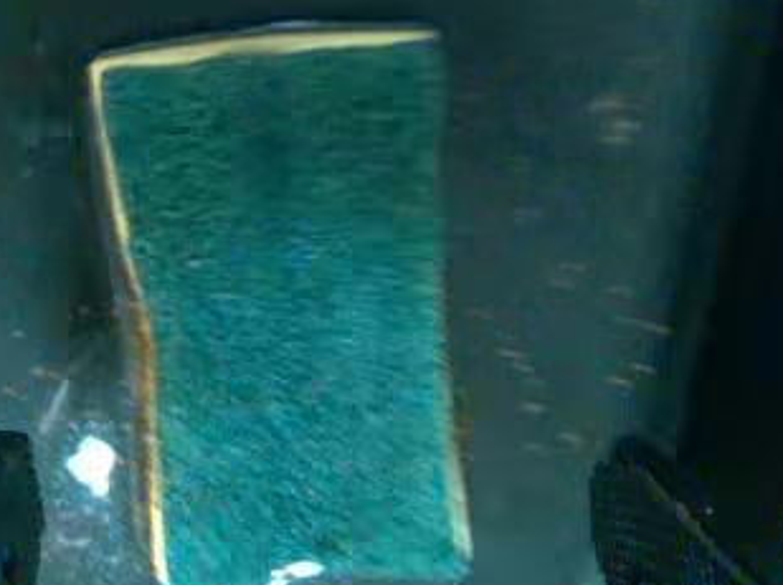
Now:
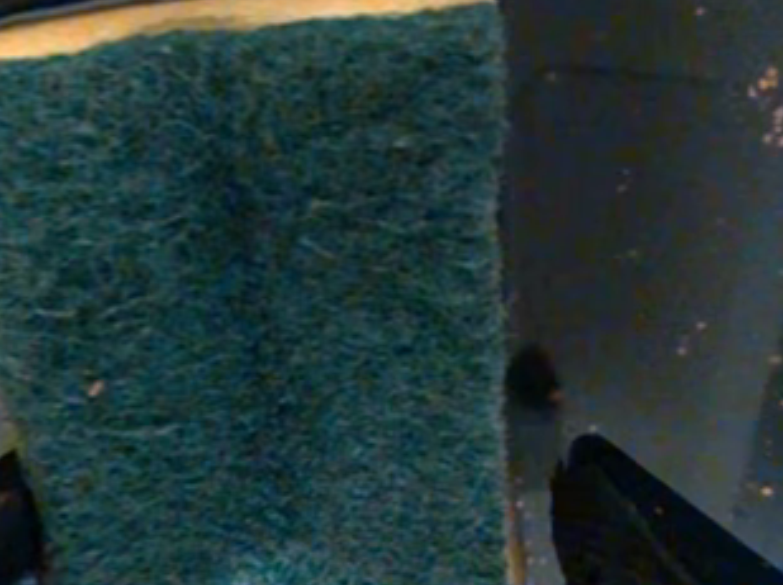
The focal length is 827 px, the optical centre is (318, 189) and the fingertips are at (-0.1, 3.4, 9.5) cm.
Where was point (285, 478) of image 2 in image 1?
[302, 339]
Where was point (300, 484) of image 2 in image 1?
[312, 342]
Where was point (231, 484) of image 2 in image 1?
[270, 340]
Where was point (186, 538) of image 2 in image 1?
[242, 373]
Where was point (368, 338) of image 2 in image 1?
[358, 239]
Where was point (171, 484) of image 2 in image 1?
[233, 334]
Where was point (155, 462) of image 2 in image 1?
[226, 317]
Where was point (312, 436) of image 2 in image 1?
[323, 308]
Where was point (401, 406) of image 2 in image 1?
[379, 284]
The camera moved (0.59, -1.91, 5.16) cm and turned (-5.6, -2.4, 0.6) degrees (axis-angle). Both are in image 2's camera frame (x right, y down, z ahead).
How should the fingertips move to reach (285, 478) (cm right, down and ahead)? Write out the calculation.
Match in image 1: (302, 339)
Lens distortion: small
Without the rotation = (302, 339) rotated by (5.6, 2.4, -0.6) degrees = (338, 257)
Parallax in y = 257 - 478 = -221 px
Pixels from centre = 257 - 189 = 68 px
Depth = (focal length * move down - pixels from centre * move ahead) / parallax = (827 * (-1.91) - 68 * 5.16) / (-221) = (-1579.57 - 350.88) / (-221) = -1930.45 / (-221) = 8.7 cm
Right of the camera = (x - centre x) * depth / focal length = (285 - 318) * 8.7 / 827 = -0.3 cm
Down from the camera = (y - centre y) * depth / focal length = (478 - 189) * 8.7 / 827 = 3.0 cm
From the fingertips = (right, down, depth) - fingertips = (-0.3, 3.0, 8.7) - (-0.1, 3.4, 9.5) = (-0.2, -0.4, -0.8) cm
Would closing now pinch that exact spot? yes
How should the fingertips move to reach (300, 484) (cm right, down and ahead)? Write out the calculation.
Match in image 1: (312, 342)
Lens distortion: small
Without the rotation = (312, 342) rotated by (5.6, 2.4, -0.6) degrees = (348, 260)
Parallax in y = 260 - 484 = -224 px
Pixels from centre = 260 - 189 = 71 px
Depth = (focal length * move down - pixels from centre * move ahead) / parallax = (827 * (-1.91) - 71 * 5.16) / (-224) = (-1579.57 - 366.36) / (-224) = -1945.93 / (-224) = 8.7 cm
Right of the camera = (x - centre x) * depth / focal length = (300 - 318) * 8.7 / 827 = -0.2 cm
Down from the camera = (y - centre y) * depth / focal length = (484 - 189) * 8.7 / 827 = 3.1 cm
From the fingertips = (right, down, depth) - fingertips = (-0.2, 3.1, 8.7) - (-0.1, 3.4, 9.5) = (-0.1, -0.3, -0.8) cm
Would closing now pinch that exact spot? yes
